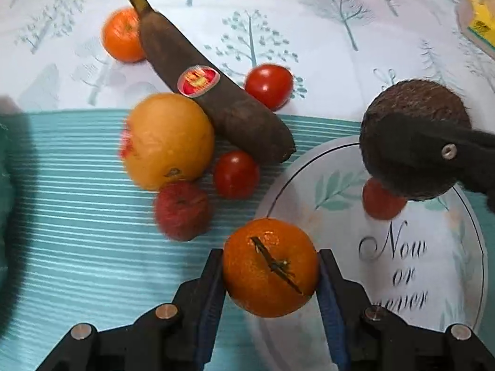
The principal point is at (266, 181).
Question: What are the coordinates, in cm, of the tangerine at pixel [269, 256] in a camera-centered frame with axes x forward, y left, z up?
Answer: [9.7, -0.1, -2.4]

